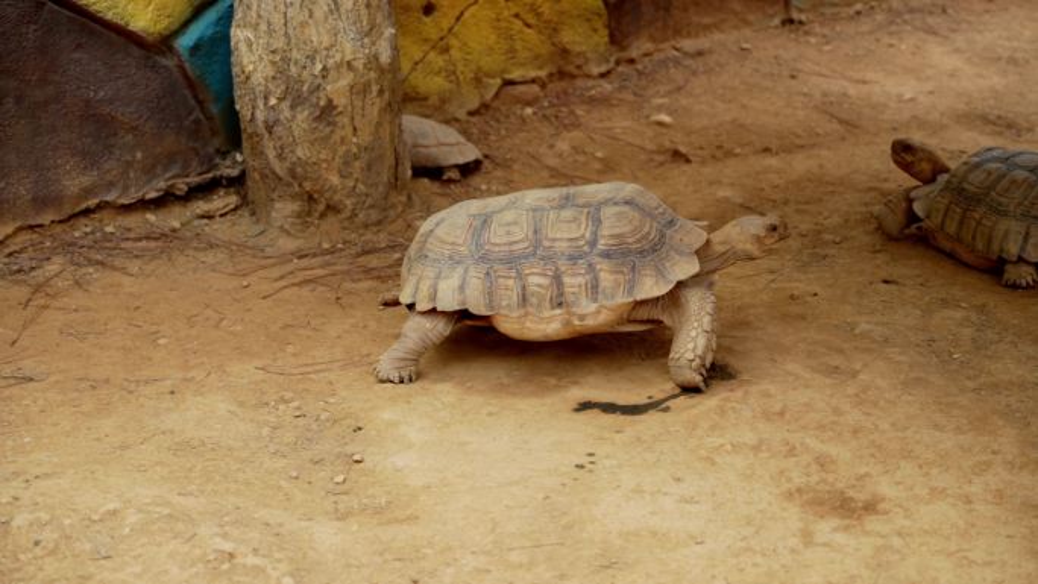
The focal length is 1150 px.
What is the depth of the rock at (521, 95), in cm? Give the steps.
Opposite edges: (496, 94), (543, 94)
Real span: about 36.2 cm
Span in the image = 543 - 496 = 47 px
Distance from the camera = focal length * real span / span in the image = 1150 * 36.2 / 47 = 885.7 cm
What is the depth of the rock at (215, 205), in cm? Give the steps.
Opposite edges: (193, 216), (242, 199)
Real span: about 30.9 cm
Span in the image = sqrt((242 - 193)^2 + (216 - 199)^2) = 52 px
Distance from the camera = focal length * real span / span in the image = 1150 * 30.9 / 52 = 683.4 cm
